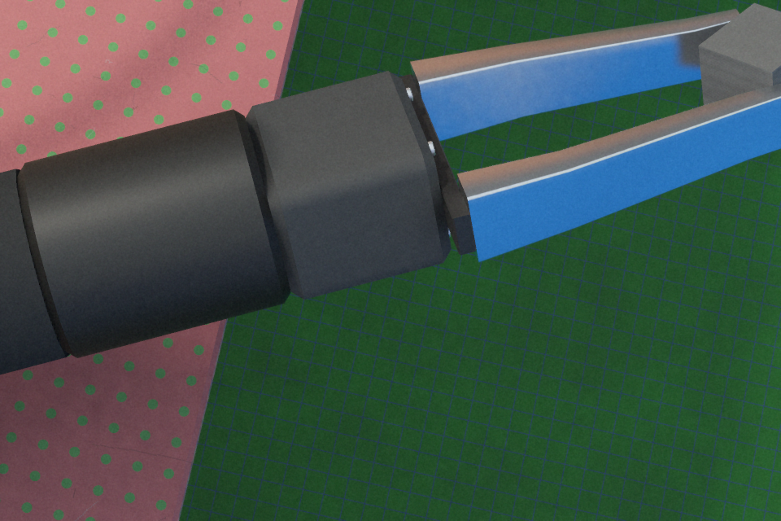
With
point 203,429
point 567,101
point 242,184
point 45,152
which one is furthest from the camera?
point 203,429

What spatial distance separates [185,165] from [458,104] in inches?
4.30

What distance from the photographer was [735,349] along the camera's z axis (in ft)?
4.760

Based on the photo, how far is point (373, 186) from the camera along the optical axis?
2.221 feet

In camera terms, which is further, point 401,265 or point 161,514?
point 161,514

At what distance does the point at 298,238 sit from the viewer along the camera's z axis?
682 mm

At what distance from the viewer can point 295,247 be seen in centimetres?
68.4

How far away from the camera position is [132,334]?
0.692 metres

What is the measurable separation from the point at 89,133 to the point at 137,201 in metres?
0.142

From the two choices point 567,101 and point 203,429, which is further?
point 203,429

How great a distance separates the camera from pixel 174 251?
675mm

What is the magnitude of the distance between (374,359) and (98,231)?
29.97 inches

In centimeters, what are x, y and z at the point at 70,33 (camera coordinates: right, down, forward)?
(-12.4, -8.8, 81.6)

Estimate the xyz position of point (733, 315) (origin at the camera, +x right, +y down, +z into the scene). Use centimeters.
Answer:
(23.7, 3.8, 145.5)

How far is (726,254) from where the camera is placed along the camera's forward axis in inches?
57.62

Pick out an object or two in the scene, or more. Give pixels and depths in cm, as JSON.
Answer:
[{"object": "block", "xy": [742, 54], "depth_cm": 70.5}]

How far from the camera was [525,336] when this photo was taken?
143.9cm

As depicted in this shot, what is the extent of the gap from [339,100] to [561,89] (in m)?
0.083
